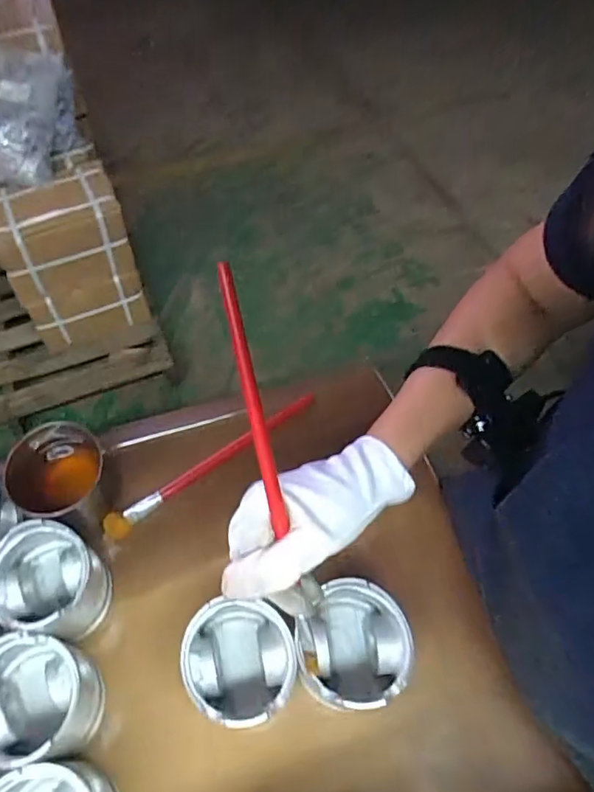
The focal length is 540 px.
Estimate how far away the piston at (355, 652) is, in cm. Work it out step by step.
Edges: (354, 577), (355, 710)
Physical size across the line of sight ≈ 11.4 cm
Size in pixels = √((355 − 354)² + (710 − 577)²) = 133 px
Depth = focal length × physical size ÷ size in pixels = 540 × 11.4 ÷ 133 = 46.3 cm
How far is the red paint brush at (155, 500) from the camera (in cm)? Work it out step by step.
Edges: (103, 529), (313, 401)
Physical size across the line of sight ≈ 26.8 cm
Size in pixels = √((313 − 103)² + (529 − 401)²) = 246 px
Depth = focal length × physical size ÷ size in pixels = 540 × 26.8 ÷ 246 = 58.8 cm
